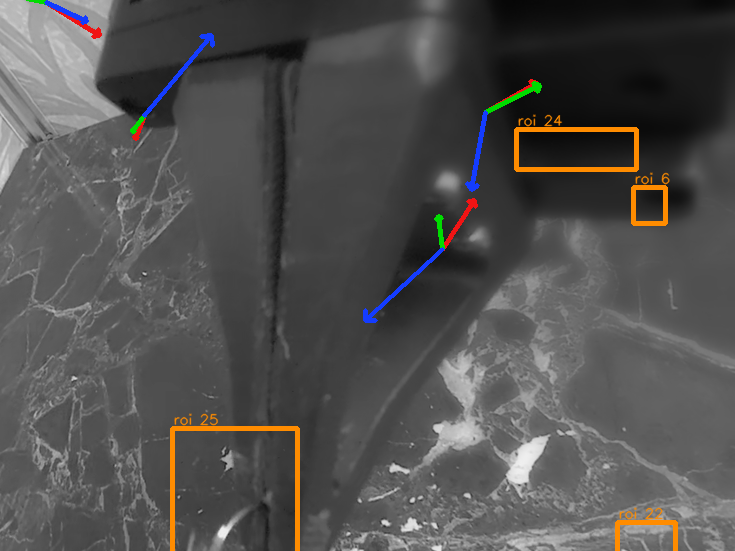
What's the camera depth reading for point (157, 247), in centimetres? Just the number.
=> 49.4
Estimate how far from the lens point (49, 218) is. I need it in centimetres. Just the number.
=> 57.9
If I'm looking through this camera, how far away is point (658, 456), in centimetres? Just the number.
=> 30.5
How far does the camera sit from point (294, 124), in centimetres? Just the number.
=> 9.2
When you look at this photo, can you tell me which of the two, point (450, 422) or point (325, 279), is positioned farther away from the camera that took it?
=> point (450, 422)
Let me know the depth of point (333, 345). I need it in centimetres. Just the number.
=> 9.2
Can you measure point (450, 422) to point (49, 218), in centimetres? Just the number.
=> 46.7
